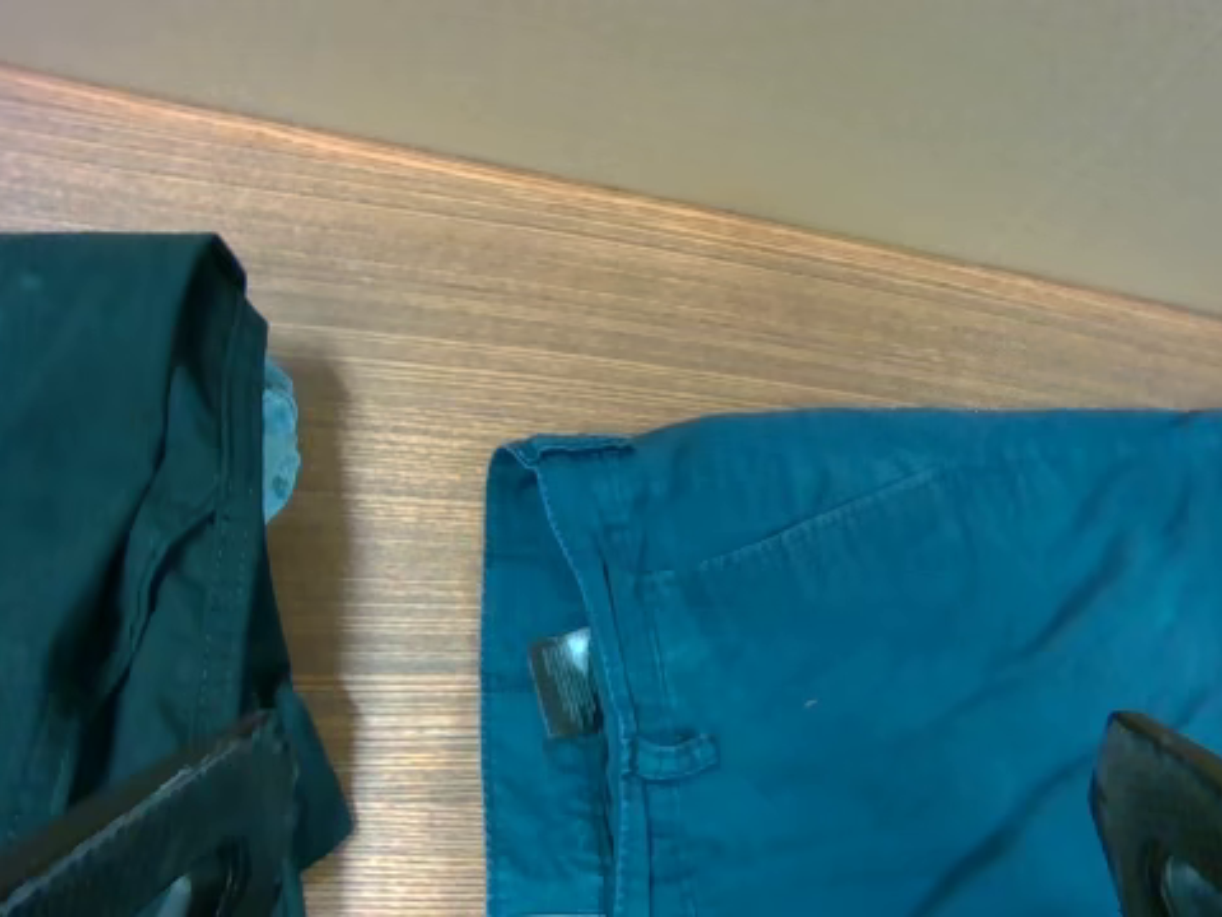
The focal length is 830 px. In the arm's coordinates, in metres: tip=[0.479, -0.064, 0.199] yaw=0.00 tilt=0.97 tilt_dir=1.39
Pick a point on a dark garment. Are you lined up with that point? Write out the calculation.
Dark garment: at (884, 589)
Where the gripper would land, going straight down: (540, 844)
Error right in the image ≈ 0.133 m
Error up in the image ≈ 0.100 m
Image right, in the arm's axes = (cos(yaw), sin(yaw)) = (cos(0.00), sin(0.00)) = (1.000, 0.000)
Image up, in the arm's axes = (-sin(yaw), cos(yaw)) = (0.000, 1.000)
Move = error right × image right + error up × image up = 0.133 × (1.000, 0.000) + 0.100 × (0.000, 1.000) = (0.133, 0.100) m
New position = tip + move = (0.479, -0.064) + (0.133, 0.100) = (0.612, 0.036) m
Length of the move = √(0.133² + 0.100²) = 0.166 m
Lined up (within 0.02 m)? 0.166 ≥ 0.02, so no
